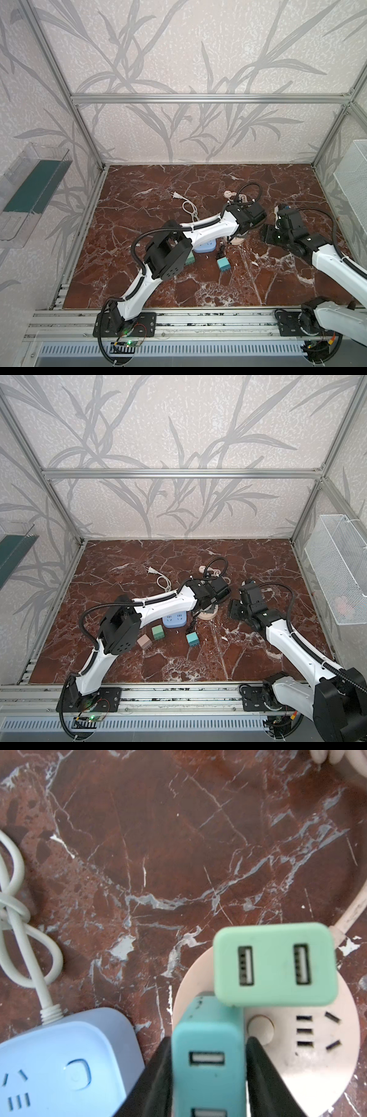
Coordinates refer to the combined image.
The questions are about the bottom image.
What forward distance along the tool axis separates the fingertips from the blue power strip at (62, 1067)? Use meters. 0.018 meters
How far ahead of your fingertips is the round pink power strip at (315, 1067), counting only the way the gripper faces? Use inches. 0.2 inches
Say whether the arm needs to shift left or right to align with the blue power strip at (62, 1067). Left
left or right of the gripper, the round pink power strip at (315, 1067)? Right
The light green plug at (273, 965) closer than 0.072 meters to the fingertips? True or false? True
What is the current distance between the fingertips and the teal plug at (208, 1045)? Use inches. 1.1 inches
